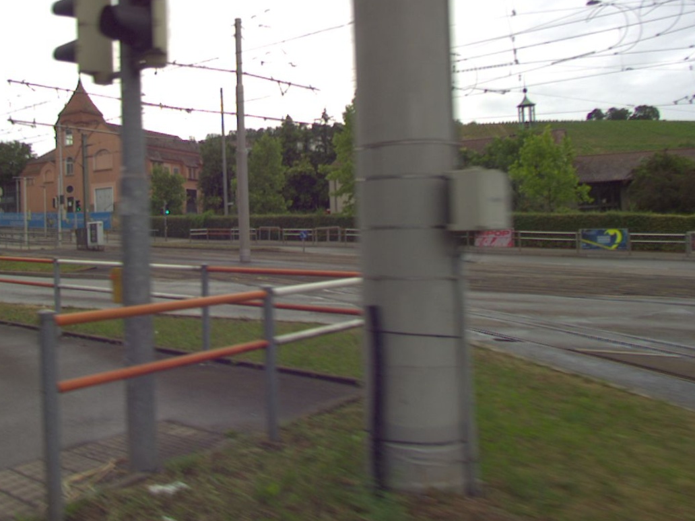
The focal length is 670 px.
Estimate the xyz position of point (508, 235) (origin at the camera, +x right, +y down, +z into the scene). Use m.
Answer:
(7.64, -1.27, 34.96)

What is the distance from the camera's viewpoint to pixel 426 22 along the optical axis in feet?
10.8

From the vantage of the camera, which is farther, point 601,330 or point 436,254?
point 601,330

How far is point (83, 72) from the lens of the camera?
3.57 meters

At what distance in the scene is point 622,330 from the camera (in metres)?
9.94

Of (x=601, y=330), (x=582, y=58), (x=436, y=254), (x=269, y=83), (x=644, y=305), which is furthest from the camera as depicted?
(x=269, y=83)

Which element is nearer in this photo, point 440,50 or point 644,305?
point 440,50

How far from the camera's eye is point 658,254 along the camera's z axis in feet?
109

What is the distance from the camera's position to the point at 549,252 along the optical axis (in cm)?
3544

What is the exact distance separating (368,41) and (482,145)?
60403mm

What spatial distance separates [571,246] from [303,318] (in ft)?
92.4

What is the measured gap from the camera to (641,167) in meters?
54.8

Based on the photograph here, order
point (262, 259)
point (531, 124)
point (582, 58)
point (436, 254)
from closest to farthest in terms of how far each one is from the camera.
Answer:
point (436, 254) → point (582, 58) → point (262, 259) → point (531, 124)

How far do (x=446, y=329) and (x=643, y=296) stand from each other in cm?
616

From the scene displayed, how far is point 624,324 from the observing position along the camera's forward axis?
1042 cm

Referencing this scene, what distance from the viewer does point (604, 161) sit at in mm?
63358

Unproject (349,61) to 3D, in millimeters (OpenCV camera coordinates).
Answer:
(9, -1042, 3616)

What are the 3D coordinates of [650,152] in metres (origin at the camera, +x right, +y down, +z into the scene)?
(25.90, -9.38, 64.18)

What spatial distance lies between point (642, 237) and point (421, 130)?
34255mm

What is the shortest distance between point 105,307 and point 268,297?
345cm

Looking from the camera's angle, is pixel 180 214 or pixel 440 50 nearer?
pixel 440 50

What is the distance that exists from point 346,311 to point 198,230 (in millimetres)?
43802

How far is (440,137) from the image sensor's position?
338 centimetres
